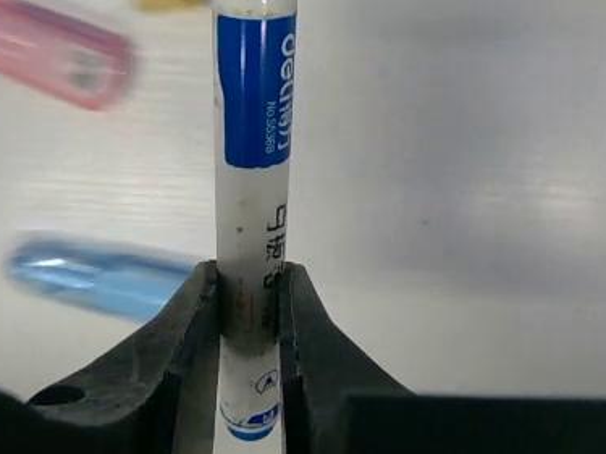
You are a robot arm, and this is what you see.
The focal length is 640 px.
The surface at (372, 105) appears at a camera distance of 22.7 cm.
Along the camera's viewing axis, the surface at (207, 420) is 11.2 cm out.
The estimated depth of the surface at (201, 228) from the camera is 24.9 cm.
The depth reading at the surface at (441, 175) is 23.8 cm.
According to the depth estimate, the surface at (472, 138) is 23.2 cm from the camera.
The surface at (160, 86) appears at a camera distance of 22.4 cm.
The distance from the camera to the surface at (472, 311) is 26.5 cm.
